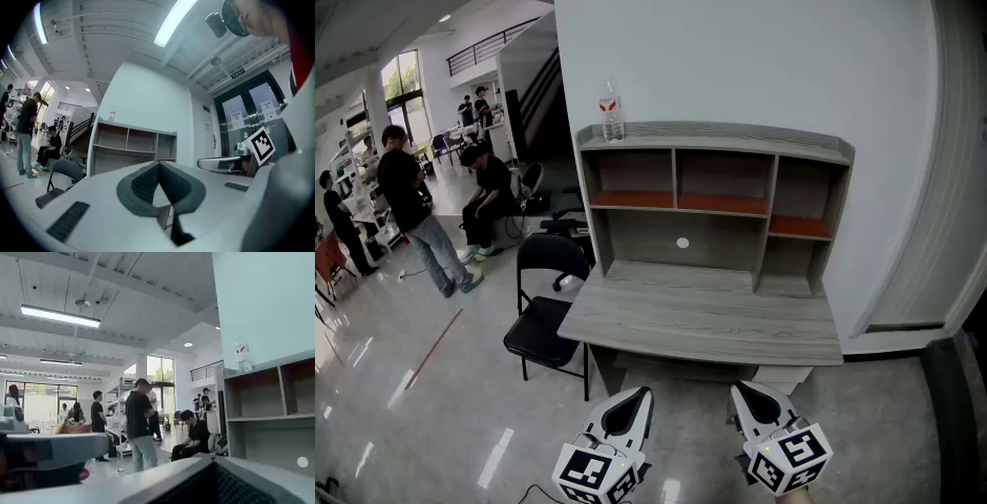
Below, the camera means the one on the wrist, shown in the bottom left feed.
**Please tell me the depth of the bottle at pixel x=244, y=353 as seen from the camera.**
About 75 cm.

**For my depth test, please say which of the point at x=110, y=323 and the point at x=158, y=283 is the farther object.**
The point at x=110, y=323.

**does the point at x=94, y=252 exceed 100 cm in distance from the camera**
Yes.

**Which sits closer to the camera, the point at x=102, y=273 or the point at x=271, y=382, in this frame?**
The point at x=271, y=382.

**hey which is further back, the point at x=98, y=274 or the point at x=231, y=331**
The point at x=98, y=274.

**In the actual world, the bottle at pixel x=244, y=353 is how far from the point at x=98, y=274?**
About 204 cm.

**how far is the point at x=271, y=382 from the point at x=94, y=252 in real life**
About 225 cm.

